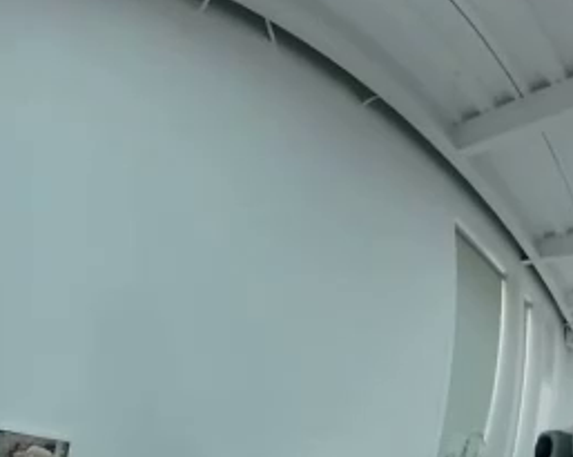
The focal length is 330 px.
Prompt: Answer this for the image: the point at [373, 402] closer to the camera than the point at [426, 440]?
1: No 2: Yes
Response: 2: Yes

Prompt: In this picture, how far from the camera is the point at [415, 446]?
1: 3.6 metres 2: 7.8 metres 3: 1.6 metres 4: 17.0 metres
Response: 3: 1.6 metres

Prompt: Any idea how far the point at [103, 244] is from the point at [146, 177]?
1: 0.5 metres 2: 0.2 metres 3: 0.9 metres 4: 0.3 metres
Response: 4: 0.3 metres

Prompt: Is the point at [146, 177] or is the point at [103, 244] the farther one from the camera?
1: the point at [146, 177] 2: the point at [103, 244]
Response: 1: the point at [146, 177]

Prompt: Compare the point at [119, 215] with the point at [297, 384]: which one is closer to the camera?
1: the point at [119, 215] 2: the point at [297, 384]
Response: 1: the point at [119, 215]

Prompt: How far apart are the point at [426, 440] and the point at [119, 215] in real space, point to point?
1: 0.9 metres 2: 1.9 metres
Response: 2: 1.9 metres

